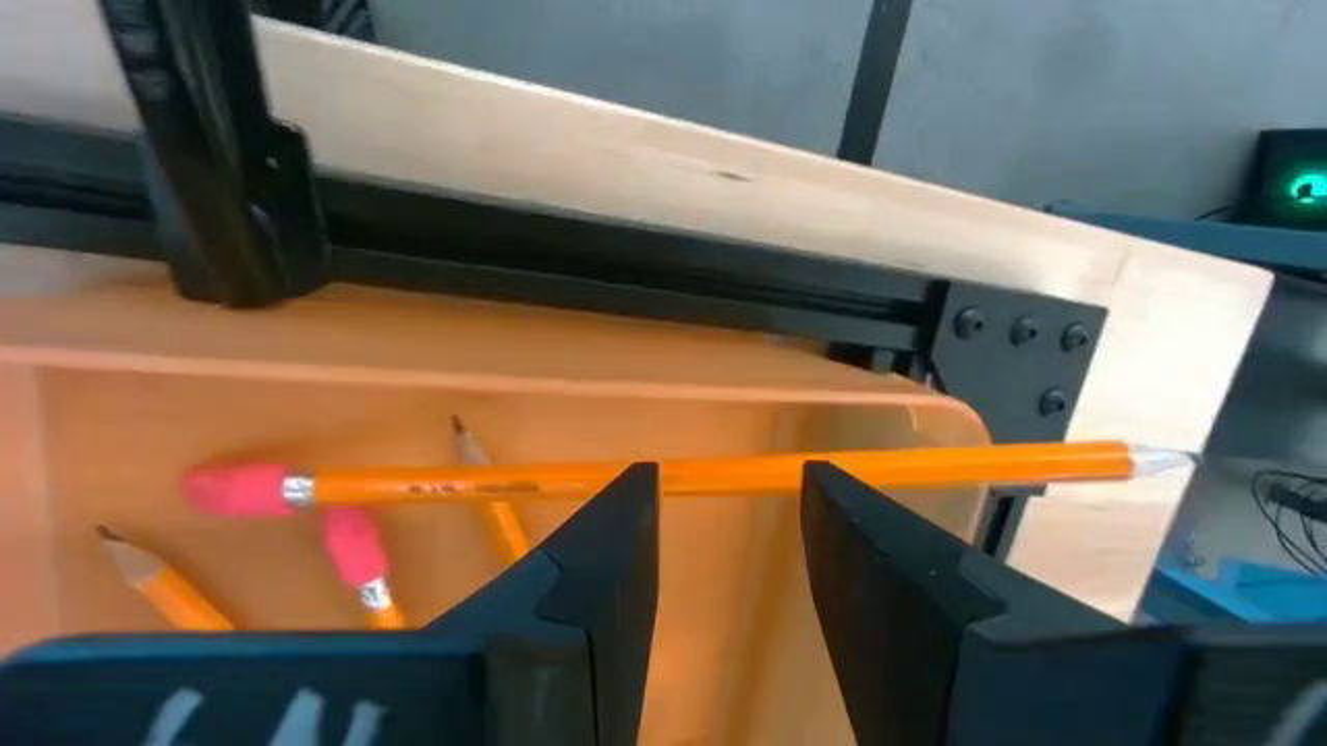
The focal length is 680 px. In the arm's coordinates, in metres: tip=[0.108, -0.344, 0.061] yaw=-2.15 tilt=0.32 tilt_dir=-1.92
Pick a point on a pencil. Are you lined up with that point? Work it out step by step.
Pencil: pixel (685, 477)
Spot straight below the gripper: (633, 371)
Gap right in the picture ≈ -0.002 m
Gap up in the picture ≈ -0.007 m
Picture right, in the arm's axes = (cos(yaw), sin(yaw)) = (cos(-2.15), sin(-2.15)) = (-0.547, -0.837)
Picture up, in the arm's axes = (-sin(yaw), cos(yaw)) = (0.837, -0.547)
Move = gap right · picture right + gap up · picture up = -0.002 · (-0.547, -0.837) + (-0.007) · (0.837, -0.547) = (-0.005, 0.006) m
Target = tip + move = (0.108, -0.344) + (-0.005, 0.006) = (0.103, -0.338) m
Length of the move = √((-0.005)² + 0.006²) = 0.008 m
Lined up (within 0.02 m)? 0.008 < 0.02, so yes
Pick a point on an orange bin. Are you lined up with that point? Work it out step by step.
Orange bin: pixel (86, 448)
Spot straight below the gripper: (633, 371)
Gap right in the picture ≈ -0.117 m
Gap up in the picture ≈ -0.005 m
Picture right, in the arm's axes = (cos(yaw), sin(yaw)) = (cos(-2.15), sin(-2.15)) = (-0.547, -0.837)
Picture up, in the arm's axes = (-sin(yaw), cos(yaw)) = (0.837, -0.547)
Move = gap right · picture right + gap up · picture up = -0.117 · (-0.547, -0.837) + (-0.005) · (0.837, -0.547) = (0.060, 0.101) m
Target = tip + move = (0.108, -0.344) + (0.060, 0.101) = (0.168, -0.243) m
Length of the move = √(0.060² + 0.101²) = 0.117 m
Lined up (within 0.02 m)? 0.117 ≥ 0.02, so no
